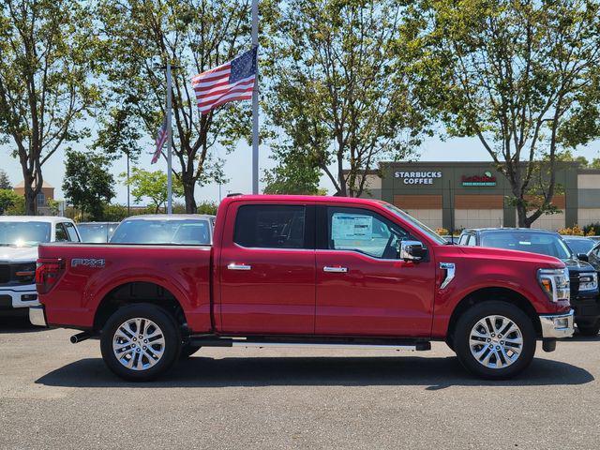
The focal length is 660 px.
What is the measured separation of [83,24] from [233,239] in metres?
22.4

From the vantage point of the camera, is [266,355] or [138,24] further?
[138,24]

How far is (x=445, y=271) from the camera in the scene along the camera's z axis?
6965mm

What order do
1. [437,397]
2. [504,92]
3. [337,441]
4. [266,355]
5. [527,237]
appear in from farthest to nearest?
[504,92], [527,237], [266,355], [437,397], [337,441]

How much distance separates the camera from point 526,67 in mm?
23688

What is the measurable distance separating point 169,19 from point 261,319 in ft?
68.4

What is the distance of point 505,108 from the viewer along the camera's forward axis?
79.2 feet

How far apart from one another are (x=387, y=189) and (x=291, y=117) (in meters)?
31.4

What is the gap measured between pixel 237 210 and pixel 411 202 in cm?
5056

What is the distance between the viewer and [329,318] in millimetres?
6949

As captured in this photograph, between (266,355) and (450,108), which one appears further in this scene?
(450,108)

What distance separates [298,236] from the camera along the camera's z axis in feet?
23.5

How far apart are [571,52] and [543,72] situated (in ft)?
4.68

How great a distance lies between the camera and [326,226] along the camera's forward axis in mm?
7188

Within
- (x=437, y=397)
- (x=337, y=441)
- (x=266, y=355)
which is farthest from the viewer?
(x=266, y=355)

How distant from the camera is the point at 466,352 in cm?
698

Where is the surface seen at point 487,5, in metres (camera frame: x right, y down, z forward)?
(6.49, -7.63, 23.03)

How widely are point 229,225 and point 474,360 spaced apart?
298 cm

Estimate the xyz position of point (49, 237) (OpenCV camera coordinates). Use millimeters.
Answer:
(-4711, 238, 12469)

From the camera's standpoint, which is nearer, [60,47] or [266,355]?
[266,355]

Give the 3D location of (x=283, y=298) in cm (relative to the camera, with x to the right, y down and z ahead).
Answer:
(-17, 77, 698)

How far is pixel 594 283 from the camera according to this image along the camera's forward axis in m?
9.91

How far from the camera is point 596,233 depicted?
5459cm
